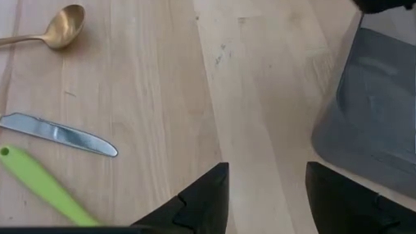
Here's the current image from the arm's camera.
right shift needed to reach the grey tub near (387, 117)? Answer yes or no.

Yes.

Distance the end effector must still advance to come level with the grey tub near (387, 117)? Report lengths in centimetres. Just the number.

14.7

